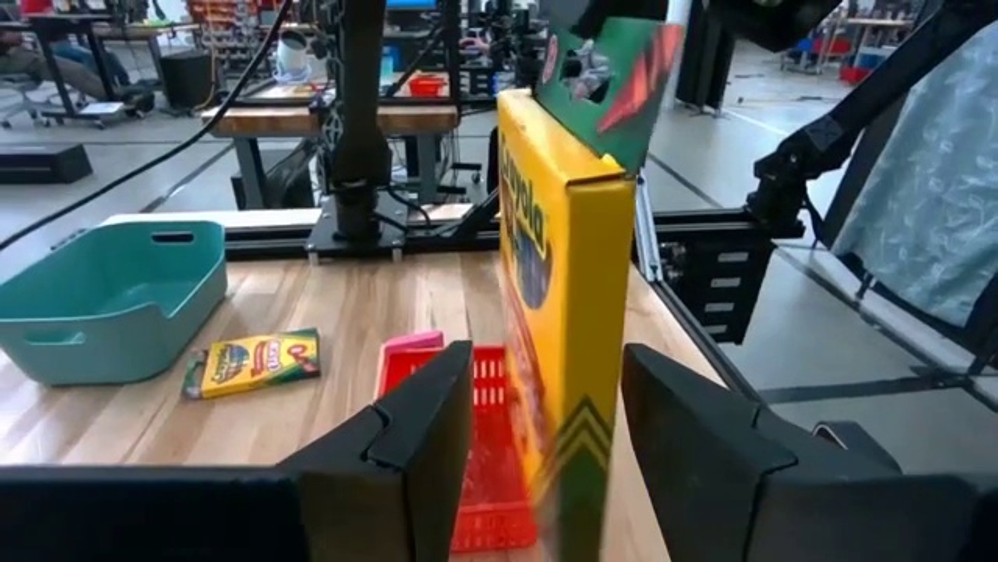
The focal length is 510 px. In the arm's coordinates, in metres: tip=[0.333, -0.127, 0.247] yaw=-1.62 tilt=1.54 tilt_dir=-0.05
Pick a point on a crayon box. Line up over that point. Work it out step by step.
Crayon box: at (569, 281)
Going straight down, the gripper lands at: (549, 372)
Gap right in the picture ≈ -0.002 m
Gap up in the picture ≈ -0.022 m, after correcting for the viewing angle (in raw pixels, the point is above the landing spot)
Picture right, in the arm's axes = (cos(yaw), sin(yaw)) = (cos(-1.62), sin(-1.62)) = (-0.049, -0.999)
Picture up, in the arm's axes = (-sin(yaw), cos(yaw)) = (0.999, -0.049)
Move = gap right · picture right + gap up · picture up = -0.002 · (-0.049, -0.999) + (-0.022) · (0.999, -0.049) = (-0.022, 0.003) m
New position = tip + move = (0.333, -0.127) + (-0.022, 0.003) = (0.311, -0.124) m
Distance to move = √((-0.022)² + 0.003²) = 0.022 m
Lined up before the move (within 0.02 m)? 0.022 ≥ 0.02, so no
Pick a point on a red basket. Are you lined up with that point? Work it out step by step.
Red basket: at (491, 453)
Going straight down, the gripper lands at: (549, 372)
Gap right in the picture ≈ -0.008 m
Gap up in the picture ≈ 0.235 m, after correcting for the viewing angle (in raw pixels, the point is below the landing spot)
Picture right, in the arm's axes = (cos(yaw), sin(yaw)) = (cos(-1.62), sin(-1.62)) = (-0.049, -0.999)
Picture up, in the arm's axes = (-sin(yaw), cos(yaw)) = (0.999, -0.049)
Move = gap right · picture right + gap up · picture up = -0.008 · (-0.049, -0.999) + 0.235 · (0.999, -0.049) = (0.235, -0.004) m
New position = tip + move = (0.333, -0.127) + (0.235, -0.004) = (0.568, -0.131) m
Distance to move = √(0.235² + (-0.004)²) = 0.235 m
Lined up (within 0.02 m)? 0.235 ≥ 0.02, so no
